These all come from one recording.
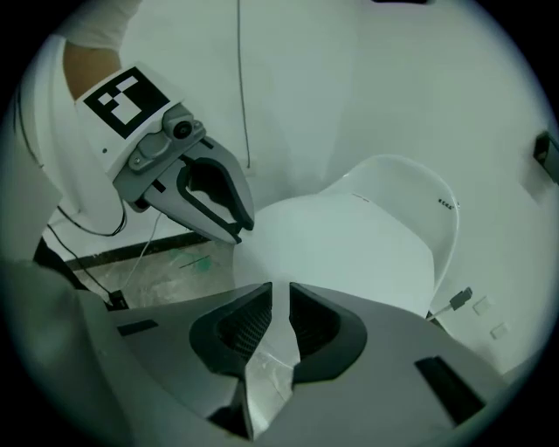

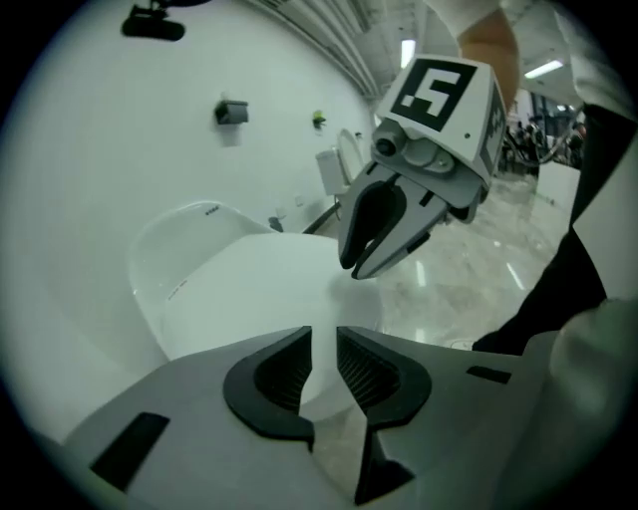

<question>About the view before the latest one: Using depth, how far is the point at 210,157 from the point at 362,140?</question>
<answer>Roughly 85.0 cm in a straight line.</answer>
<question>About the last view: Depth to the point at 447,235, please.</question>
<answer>Depth: 89.2 cm.</answer>
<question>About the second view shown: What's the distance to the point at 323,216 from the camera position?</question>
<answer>About 162.0 cm.</answer>
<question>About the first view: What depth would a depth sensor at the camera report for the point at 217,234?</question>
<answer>That's 11.9 cm.</answer>
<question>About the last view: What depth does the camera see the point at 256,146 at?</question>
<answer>It's 82.5 cm away.</answer>
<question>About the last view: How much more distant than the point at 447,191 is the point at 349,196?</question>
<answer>The point at 349,196 sits 7.1 cm further back.</answer>
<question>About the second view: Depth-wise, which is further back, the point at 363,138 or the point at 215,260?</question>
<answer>That would be the point at 363,138.</answer>
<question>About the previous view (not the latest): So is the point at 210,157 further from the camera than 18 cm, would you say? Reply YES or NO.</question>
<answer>NO</answer>
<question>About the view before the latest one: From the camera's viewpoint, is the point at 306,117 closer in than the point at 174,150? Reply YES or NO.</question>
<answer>NO</answer>
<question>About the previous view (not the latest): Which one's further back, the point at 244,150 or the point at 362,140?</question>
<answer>The point at 362,140 sits farther back.</answer>
